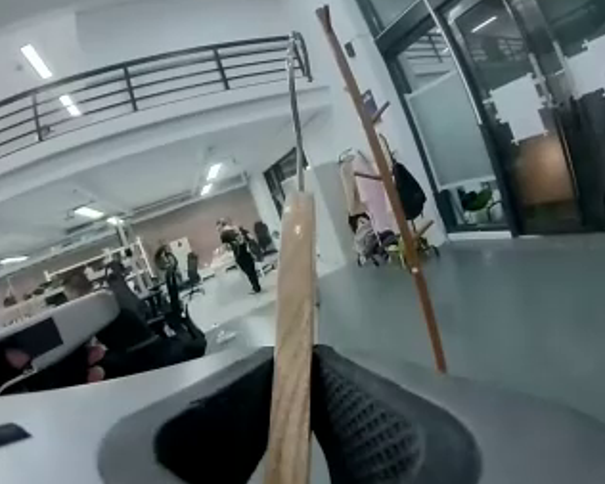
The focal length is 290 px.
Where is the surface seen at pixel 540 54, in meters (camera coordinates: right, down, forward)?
(2.154, -1.595, 1.807)

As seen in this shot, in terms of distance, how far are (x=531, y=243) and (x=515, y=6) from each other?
2.342 metres

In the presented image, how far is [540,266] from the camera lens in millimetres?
2150

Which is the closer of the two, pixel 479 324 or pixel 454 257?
pixel 479 324

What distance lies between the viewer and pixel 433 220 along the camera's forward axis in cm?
351.1

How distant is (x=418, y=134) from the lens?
348.8 centimetres

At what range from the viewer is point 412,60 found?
3077 mm

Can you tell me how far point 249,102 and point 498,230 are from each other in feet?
12.102

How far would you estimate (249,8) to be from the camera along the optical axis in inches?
155.75

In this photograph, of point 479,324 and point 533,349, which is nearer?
point 533,349

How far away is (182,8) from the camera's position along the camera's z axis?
3575 mm

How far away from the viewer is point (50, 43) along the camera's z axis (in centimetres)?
301.8

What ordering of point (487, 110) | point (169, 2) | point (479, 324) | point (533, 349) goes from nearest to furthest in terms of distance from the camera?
point (533, 349) < point (479, 324) < point (487, 110) < point (169, 2)

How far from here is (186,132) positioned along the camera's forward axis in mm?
3489

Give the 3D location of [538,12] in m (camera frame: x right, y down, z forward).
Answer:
(2.093, -1.913, 1.608)

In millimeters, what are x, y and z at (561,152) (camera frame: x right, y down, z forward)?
(2438, -763, 2083)

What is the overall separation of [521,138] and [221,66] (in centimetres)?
407.2

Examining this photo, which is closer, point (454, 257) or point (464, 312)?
point (464, 312)

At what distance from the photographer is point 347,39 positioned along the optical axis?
10.915 feet

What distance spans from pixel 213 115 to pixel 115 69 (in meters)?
1.639

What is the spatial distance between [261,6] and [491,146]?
436.7 centimetres

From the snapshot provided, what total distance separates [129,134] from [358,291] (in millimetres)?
3530

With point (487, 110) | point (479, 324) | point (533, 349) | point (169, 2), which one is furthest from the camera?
point (169, 2)
